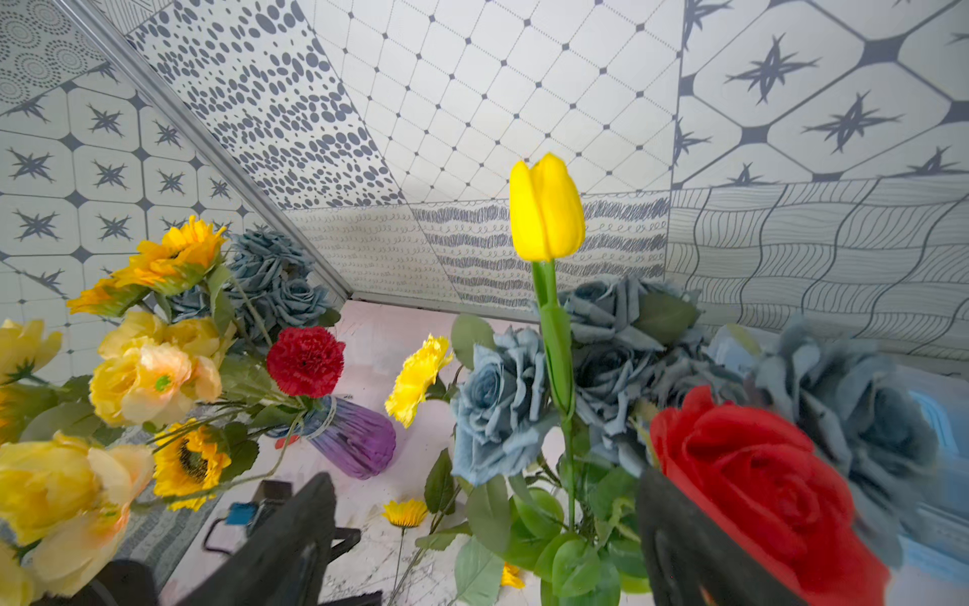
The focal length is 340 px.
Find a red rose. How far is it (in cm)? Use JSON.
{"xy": [750, 488], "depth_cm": 11.4}
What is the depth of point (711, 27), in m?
0.292
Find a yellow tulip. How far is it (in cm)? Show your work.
Position in the image: (545, 210)
Opposite edges: (509, 213), (581, 203)
Apparent span = √((581 − 509)² + (213 − 203)²) = 73 px
Real span ≈ 3.2 cm
Distance = focal length × real span ÷ apparent span = 340 × 3.2 ÷ 73 = 14.9 cm
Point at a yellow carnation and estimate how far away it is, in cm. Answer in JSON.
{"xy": [416, 378], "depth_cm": 26.4}
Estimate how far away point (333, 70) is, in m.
0.458
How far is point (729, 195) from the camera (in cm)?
39.1
